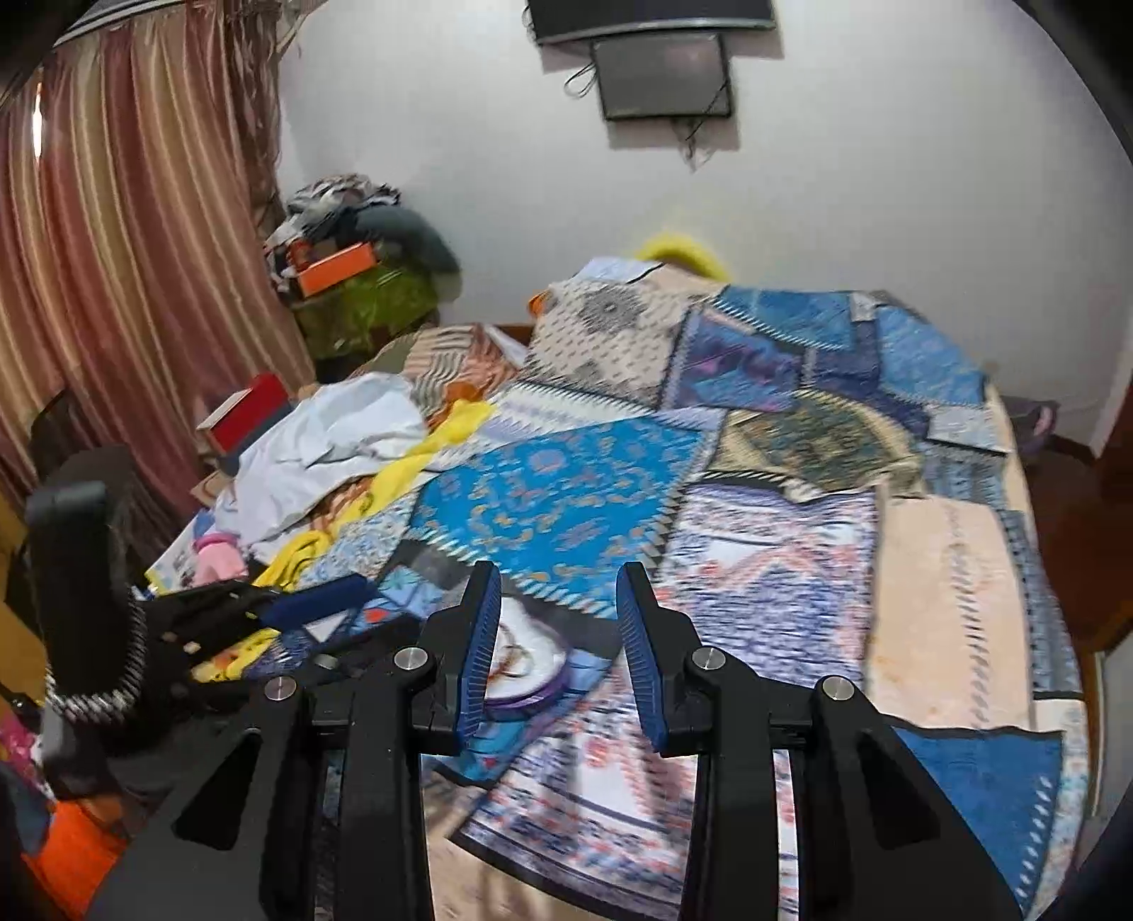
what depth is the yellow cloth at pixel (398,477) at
52.8 centimetres.
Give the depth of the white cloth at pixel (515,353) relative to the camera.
103.5 centimetres.
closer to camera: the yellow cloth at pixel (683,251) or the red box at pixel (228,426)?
The red box.
